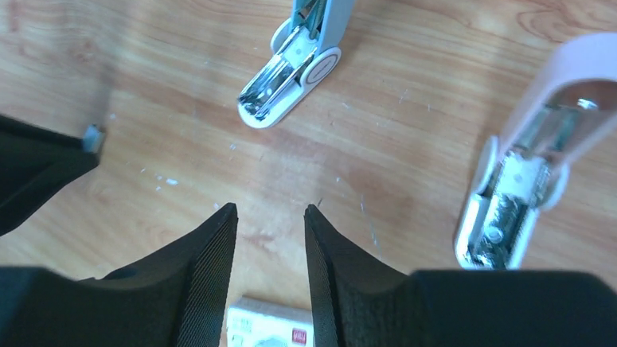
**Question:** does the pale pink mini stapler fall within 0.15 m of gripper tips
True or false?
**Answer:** True.

